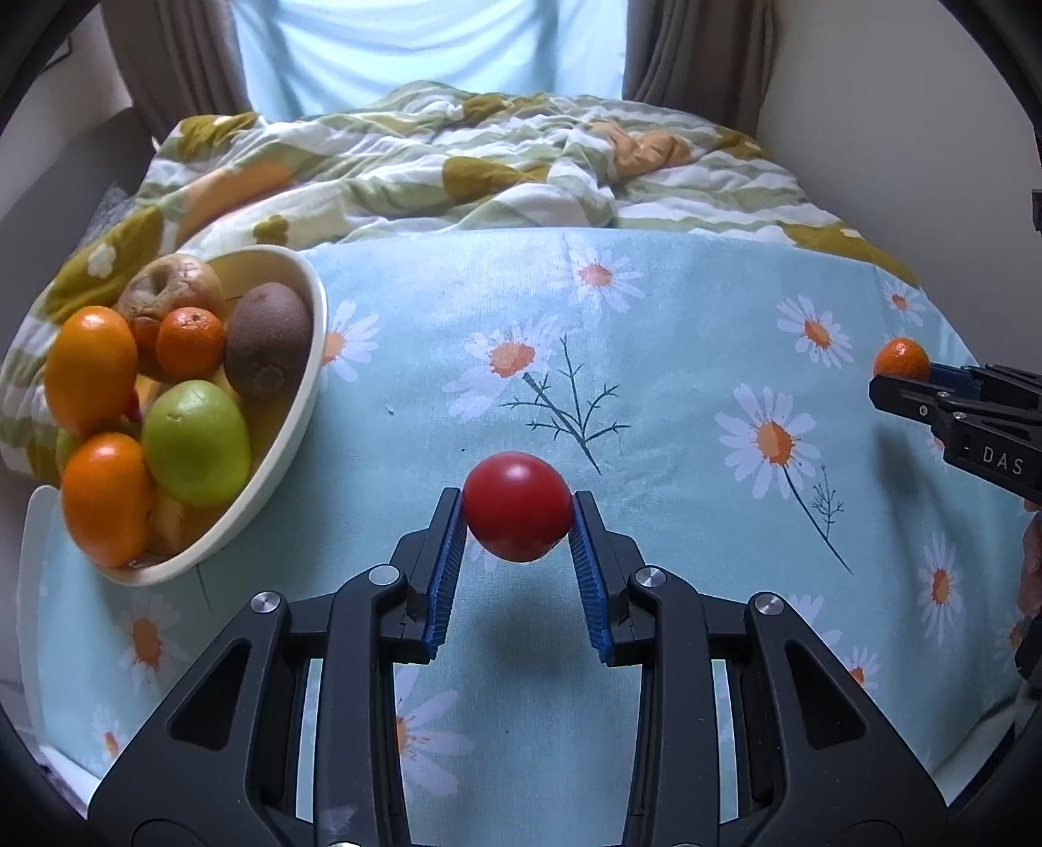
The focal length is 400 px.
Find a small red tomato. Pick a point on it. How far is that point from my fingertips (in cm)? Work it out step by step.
Where the fingertips would meet: pixel (517, 503), depth ≈ 13.1 cm
Small red tomato: pixel (518, 505), depth ≈ 10.3 cm
Forward = object depth − fingertip depth = 10.3 − 13.1 = -2.8 cm
Right of the fingertips ≈ 0.0 cm
Down from the fingertips ≈ -0.7 cm
Total distance = √(forward² + right² + down²) = √((-2.8)² + 0.0² + (-0.7)²) = 2.9 cm
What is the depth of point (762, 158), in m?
0.727
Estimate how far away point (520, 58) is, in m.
0.980
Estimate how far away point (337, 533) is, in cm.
14.3
